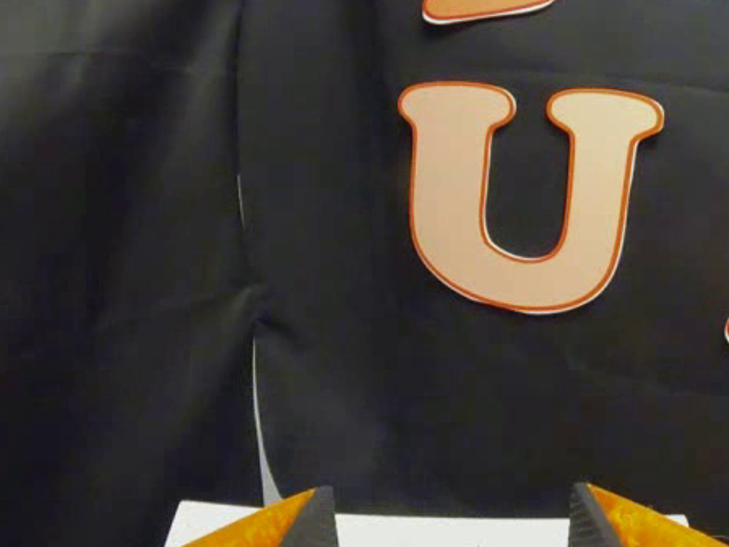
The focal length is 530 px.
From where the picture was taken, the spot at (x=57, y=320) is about 56.8 centimetres away.
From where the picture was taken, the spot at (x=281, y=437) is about 92.6 centimetres away.
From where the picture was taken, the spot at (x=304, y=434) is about 89.6 centimetres away.
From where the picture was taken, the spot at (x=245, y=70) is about 78.0 centimetres away.
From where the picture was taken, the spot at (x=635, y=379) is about 54.3 centimetres away.
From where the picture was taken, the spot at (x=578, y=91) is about 53.1 centimetres away.
